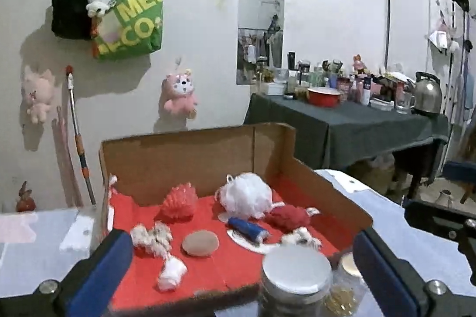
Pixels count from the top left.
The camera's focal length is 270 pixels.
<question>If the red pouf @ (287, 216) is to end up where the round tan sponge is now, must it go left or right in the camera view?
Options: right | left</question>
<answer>left</answer>
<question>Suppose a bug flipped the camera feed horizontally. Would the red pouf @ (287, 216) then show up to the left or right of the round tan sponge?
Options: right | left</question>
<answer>left</answer>
